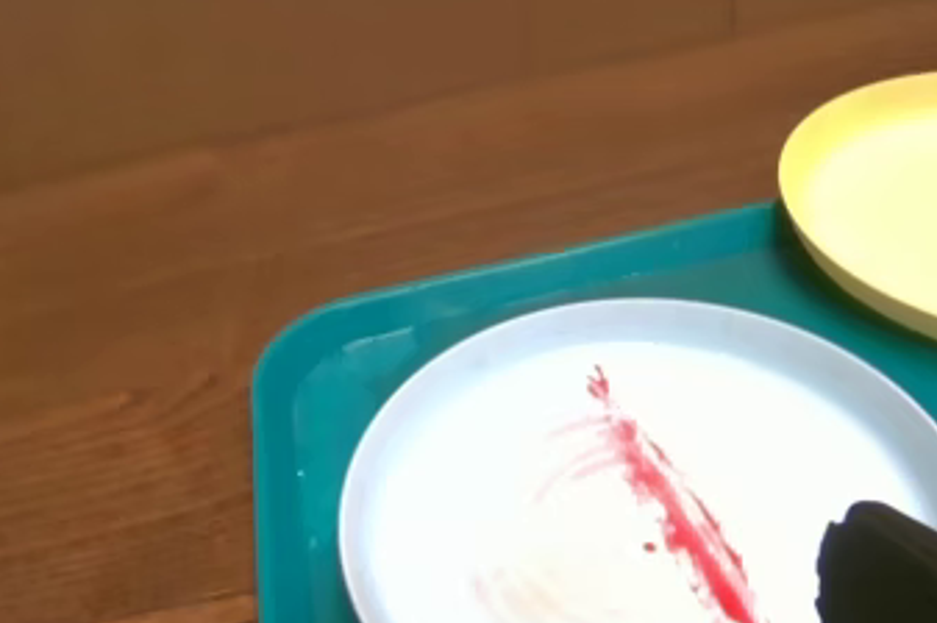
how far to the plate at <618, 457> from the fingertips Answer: 0.233 metres
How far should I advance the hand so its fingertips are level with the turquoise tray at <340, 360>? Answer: 0.250 metres
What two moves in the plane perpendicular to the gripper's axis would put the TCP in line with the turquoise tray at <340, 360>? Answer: left 0.022 metres, down 0.150 metres
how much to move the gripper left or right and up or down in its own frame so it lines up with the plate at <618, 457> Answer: right 0.078 metres, down 0.136 metres
